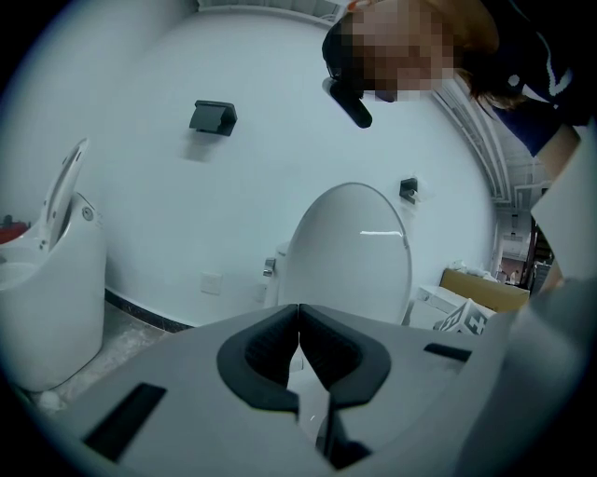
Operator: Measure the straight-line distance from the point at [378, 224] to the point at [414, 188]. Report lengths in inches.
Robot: 27.6 in.
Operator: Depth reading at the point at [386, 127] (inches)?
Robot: 28.8 in.
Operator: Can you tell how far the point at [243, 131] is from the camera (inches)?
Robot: 21.6 in.
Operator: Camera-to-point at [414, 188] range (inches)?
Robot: 28.4 in.
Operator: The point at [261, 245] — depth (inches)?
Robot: 23.8 in.
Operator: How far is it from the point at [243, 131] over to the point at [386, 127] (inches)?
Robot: 36.3 in.
